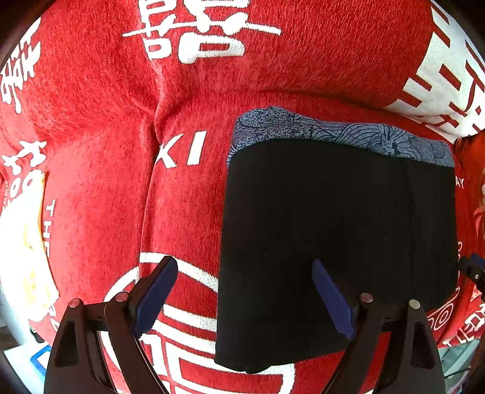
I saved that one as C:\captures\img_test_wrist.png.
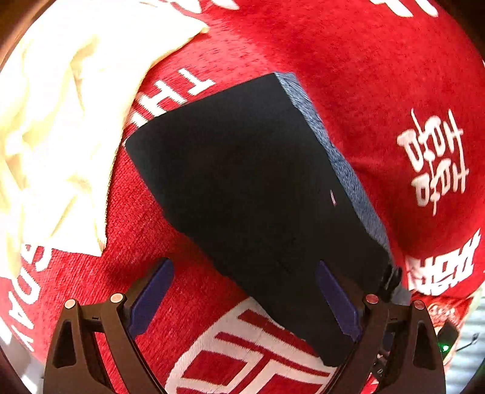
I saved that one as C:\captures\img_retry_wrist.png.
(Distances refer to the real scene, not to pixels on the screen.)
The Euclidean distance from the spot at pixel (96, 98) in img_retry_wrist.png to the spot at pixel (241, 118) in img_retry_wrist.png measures 5.5 in.
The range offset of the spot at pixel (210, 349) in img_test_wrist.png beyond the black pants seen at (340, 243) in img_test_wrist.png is 1.7 in.
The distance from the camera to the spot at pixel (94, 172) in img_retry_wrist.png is 4.2 in.
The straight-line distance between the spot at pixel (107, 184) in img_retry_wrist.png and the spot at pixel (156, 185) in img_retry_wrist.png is 1.5 in.
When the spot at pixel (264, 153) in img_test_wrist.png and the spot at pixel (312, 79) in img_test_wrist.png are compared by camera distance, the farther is the spot at pixel (312, 79) in img_test_wrist.png.
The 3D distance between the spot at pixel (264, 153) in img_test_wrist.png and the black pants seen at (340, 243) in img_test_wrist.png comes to 3.3 in.
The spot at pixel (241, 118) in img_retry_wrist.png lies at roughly 6.6 in from the camera.
